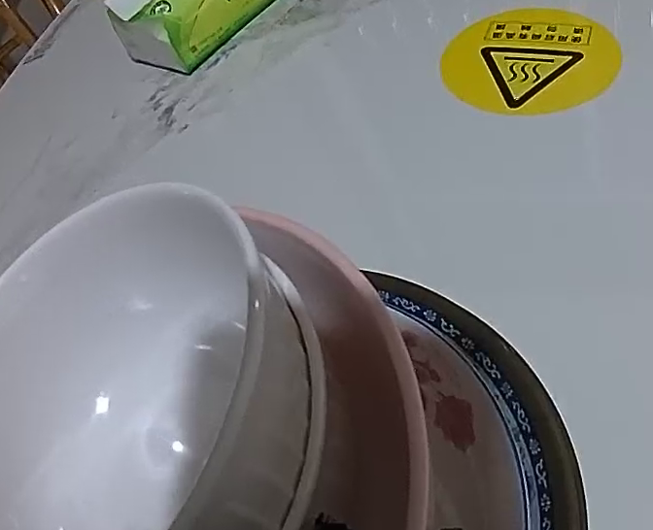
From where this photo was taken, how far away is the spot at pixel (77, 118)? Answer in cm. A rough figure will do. Approximately 47 centimetres
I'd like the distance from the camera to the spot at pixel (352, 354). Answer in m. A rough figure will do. Approximately 0.12 metres
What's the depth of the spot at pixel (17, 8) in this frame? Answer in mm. Approximately 1307 millimetres
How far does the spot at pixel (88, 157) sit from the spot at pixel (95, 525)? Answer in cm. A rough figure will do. Approximately 33 centimetres
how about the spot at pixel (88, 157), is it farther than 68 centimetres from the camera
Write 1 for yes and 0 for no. 0
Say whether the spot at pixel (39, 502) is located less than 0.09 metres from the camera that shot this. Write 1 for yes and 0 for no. 0
